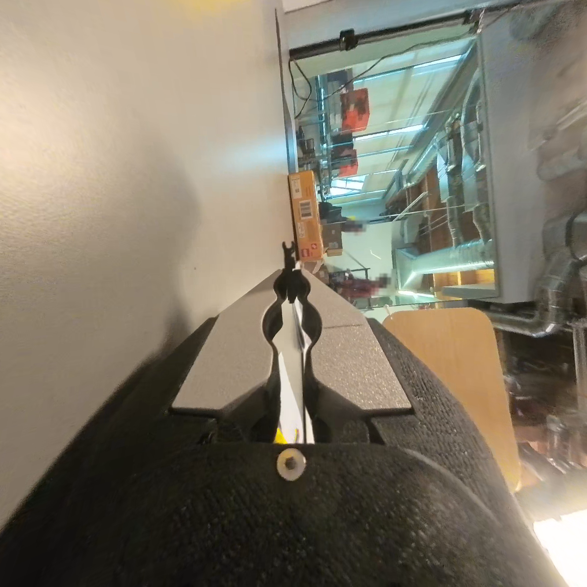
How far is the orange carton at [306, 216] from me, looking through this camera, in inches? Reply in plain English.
18.1in or so.
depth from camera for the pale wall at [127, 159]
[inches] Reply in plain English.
The camera is 3.4in from the pale wall at [127, 159].
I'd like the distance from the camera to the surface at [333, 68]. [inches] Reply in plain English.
112.4in.
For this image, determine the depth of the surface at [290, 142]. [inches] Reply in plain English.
Around 20.7in.
